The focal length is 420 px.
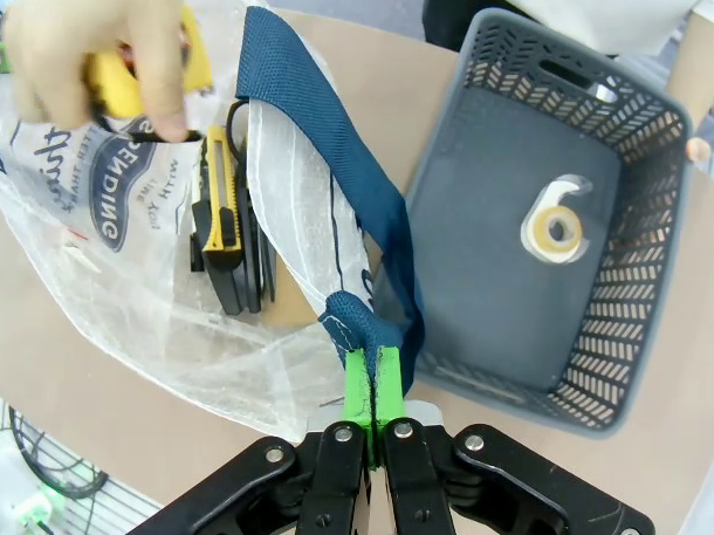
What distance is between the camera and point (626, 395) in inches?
11.23

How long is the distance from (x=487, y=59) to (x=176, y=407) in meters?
0.476

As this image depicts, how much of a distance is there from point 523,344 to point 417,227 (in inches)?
6.25

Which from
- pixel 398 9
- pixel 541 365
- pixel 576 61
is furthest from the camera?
pixel 398 9

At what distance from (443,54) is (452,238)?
20.8cm

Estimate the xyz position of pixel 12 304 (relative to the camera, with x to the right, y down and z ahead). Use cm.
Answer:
(-45.8, 4.7, 43.2)

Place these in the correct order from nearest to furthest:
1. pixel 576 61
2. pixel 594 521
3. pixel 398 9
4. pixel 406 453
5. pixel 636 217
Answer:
pixel 594 521 → pixel 406 453 → pixel 576 61 → pixel 636 217 → pixel 398 9

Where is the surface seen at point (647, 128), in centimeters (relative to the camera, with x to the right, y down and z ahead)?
(28.5, -13.9, 33.5)

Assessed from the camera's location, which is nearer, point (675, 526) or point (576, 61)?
point (576, 61)

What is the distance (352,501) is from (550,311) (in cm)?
37.7

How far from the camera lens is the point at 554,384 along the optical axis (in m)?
0.394

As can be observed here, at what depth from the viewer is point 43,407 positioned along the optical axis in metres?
0.419

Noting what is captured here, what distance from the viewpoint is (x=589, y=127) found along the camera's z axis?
0.397 meters

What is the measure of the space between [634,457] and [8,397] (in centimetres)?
80.0

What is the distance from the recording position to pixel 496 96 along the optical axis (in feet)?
1.374

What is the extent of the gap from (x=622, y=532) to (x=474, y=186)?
383 millimetres

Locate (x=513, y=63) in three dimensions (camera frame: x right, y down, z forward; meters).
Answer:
(0.149, -0.196, 0.358)

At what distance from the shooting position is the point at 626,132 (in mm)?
365

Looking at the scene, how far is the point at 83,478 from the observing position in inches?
21.34

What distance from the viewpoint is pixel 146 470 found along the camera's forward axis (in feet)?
1.337

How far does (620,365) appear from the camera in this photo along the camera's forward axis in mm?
308

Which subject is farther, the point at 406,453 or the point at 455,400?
the point at 455,400

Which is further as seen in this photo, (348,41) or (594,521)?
(348,41)
